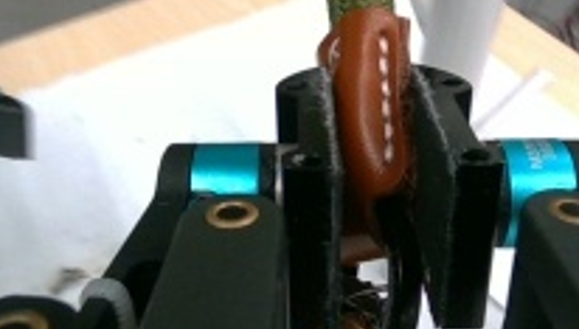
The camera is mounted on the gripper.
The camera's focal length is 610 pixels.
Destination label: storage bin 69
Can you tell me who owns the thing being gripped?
The photo can't show who owns the item in the gripper.
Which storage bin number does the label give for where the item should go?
Storage bin 69
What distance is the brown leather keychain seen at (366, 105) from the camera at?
About 10.3 cm
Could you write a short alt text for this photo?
A robot gripper holds a stitched leather item between its two black jaws above a pale surface.
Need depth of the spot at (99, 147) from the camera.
About 34.2 cm
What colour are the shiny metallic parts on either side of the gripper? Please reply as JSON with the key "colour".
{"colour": "turquoise"}
